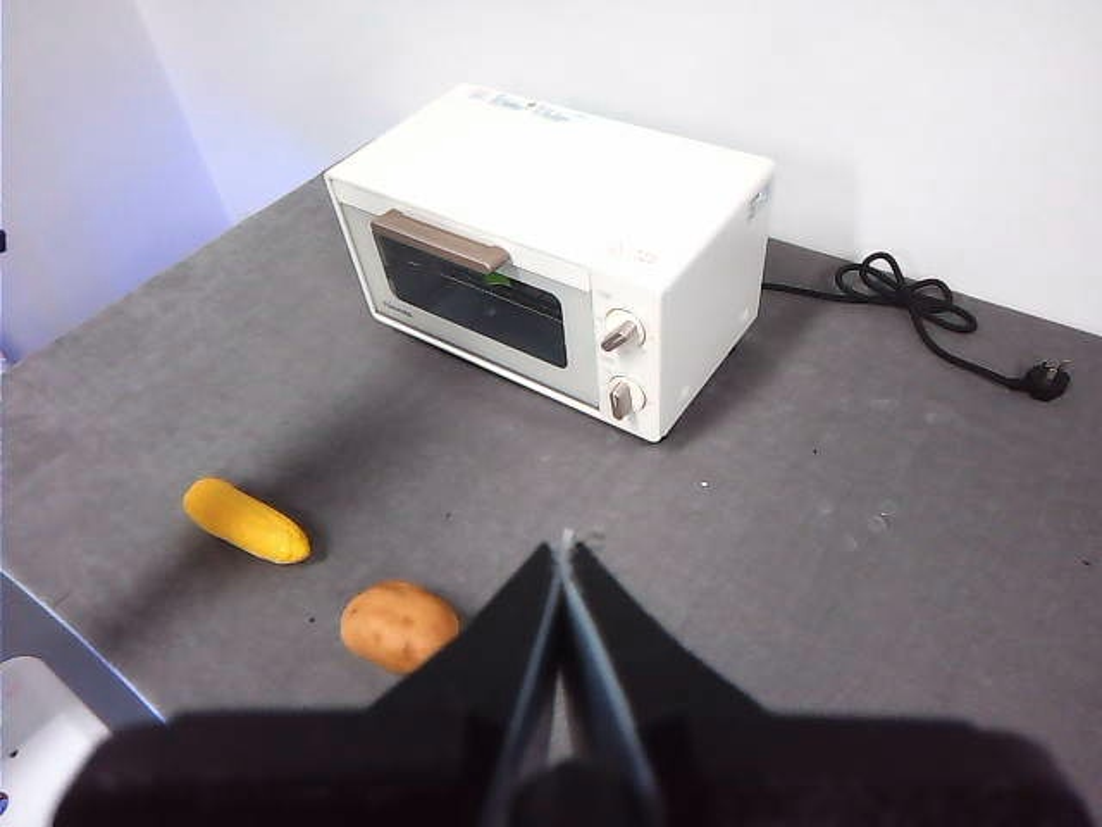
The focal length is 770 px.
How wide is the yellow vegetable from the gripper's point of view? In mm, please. around 44 mm
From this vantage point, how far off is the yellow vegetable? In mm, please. around 660 mm
